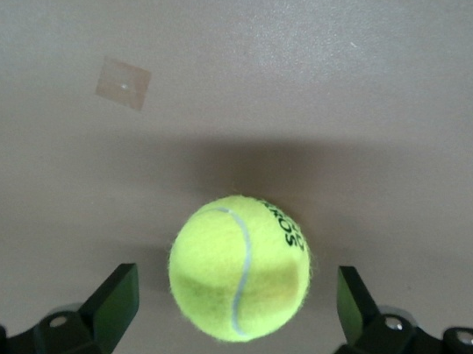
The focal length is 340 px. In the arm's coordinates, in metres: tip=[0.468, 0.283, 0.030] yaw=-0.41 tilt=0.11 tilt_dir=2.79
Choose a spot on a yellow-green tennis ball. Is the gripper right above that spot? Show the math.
Yellow-green tennis ball: pixel (239, 267)
Going straight down, the gripper lands at: (241, 274)
Gap right in the picture ≈ 0.002 m
Gap up in the picture ≈ 0.010 m
Picture right, in the arm's axes = (cos(yaw), sin(yaw)) = (cos(-0.41), sin(-0.41)) = (0.917, -0.399)
Picture up, in the arm's axes = (-sin(yaw), cos(yaw)) = (0.399, 0.917)
Move = gap right × picture right + gap up × picture up = 0.002 × (0.917, -0.399) + 0.010 × (0.399, 0.917) = (0.006, 0.008) m
New position = tip + move = (0.468, 0.283) + (0.006, 0.008) = (0.474, 0.291) m
Distance to move = √(0.006² + 0.008²) = 0.010 m
Lined up (within 0.02 m)? 0.010 < 0.02, so yes
